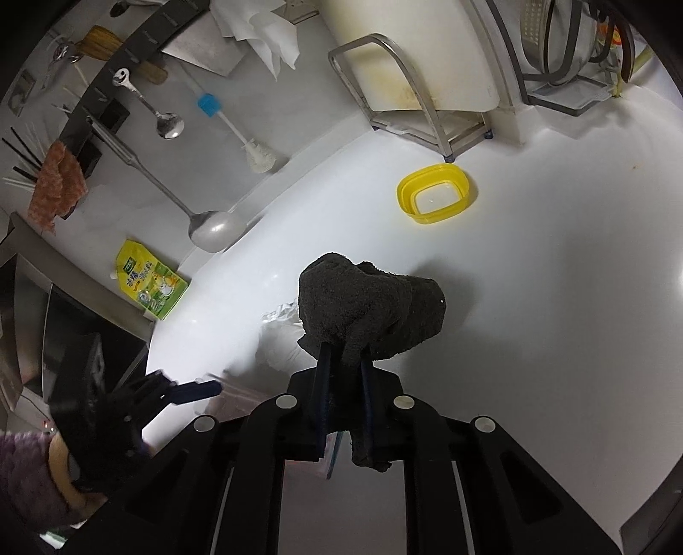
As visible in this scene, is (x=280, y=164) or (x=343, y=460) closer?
(x=343, y=460)

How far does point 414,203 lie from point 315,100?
0.929ft

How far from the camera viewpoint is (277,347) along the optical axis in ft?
0.842

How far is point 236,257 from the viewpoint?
0.418 m

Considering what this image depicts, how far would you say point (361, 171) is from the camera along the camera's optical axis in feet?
1.141

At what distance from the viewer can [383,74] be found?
23.6 centimetres

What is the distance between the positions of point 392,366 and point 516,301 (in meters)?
0.102

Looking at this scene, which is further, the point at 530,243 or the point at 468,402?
the point at 530,243

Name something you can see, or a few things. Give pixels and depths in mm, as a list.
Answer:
- dark cloth [366,303]: 111 mm

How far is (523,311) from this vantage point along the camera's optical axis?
0.149 meters

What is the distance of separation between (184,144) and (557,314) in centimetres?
52.8

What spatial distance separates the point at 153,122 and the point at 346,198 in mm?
358

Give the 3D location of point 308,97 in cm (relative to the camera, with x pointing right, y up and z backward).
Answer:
(-5.8, 32.6, -35.2)

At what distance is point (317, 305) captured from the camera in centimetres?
11.8

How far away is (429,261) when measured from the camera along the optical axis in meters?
0.214

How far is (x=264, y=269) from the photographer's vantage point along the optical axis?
34.7 centimetres

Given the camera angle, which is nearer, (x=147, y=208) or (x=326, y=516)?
(x=326, y=516)

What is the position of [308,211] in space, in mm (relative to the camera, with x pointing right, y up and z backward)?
(-49, 114, -362)
